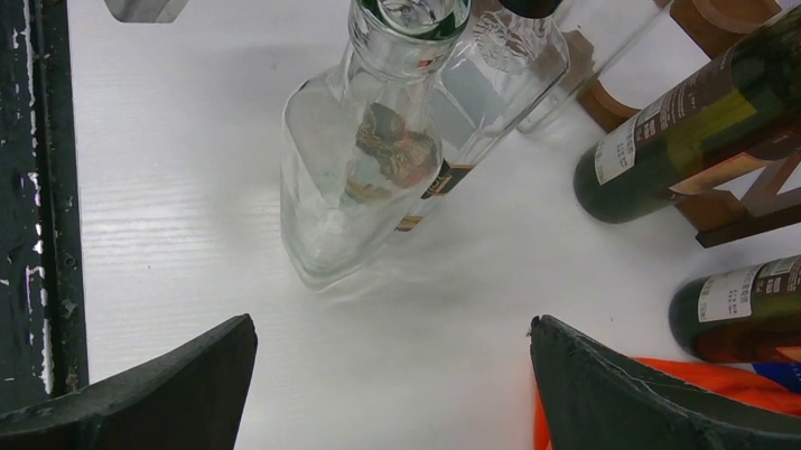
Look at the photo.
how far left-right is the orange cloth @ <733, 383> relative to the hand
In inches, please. 10.9 inches to the right.
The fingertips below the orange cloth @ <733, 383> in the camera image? No.
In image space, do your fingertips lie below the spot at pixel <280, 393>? No.
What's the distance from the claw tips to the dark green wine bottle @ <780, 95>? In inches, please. Approximately 10.1 inches.
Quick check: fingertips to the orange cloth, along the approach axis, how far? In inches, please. 3.7 inches ahead.
